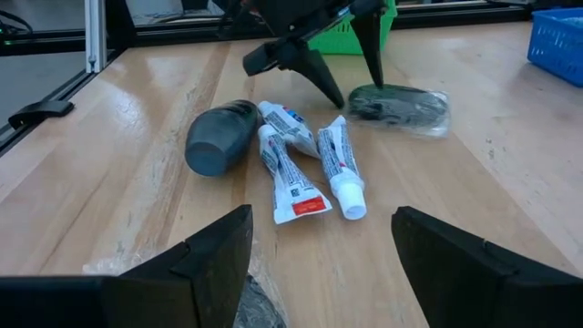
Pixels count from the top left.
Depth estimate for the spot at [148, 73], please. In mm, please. 406 mm.
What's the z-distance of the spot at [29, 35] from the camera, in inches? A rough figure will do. 20 in.
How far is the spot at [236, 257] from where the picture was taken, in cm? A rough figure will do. 8 cm.
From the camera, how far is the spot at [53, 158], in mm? 260 mm.
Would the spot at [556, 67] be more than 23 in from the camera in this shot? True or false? False.
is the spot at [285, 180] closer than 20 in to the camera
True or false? True.
